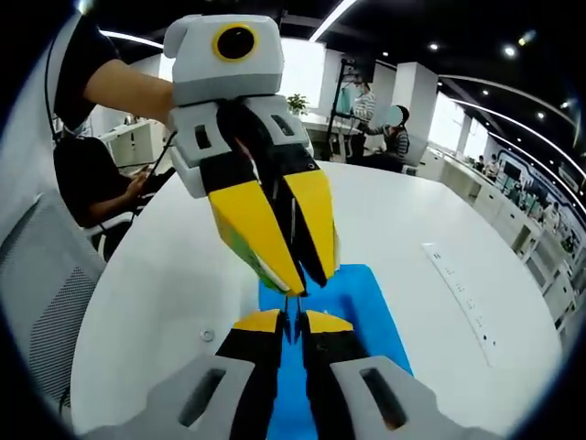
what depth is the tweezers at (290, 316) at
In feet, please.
approximately 0.3 feet

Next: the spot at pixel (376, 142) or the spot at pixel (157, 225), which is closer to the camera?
the spot at pixel (157, 225)

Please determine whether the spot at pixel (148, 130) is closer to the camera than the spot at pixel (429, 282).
nope

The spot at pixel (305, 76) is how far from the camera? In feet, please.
approximately 10.6 feet

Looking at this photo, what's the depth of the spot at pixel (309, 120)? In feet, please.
approximately 6.7 feet

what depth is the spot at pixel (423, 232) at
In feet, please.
approximately 1.2 feet

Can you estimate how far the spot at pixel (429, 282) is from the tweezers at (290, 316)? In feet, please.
approximately 0.9 feet

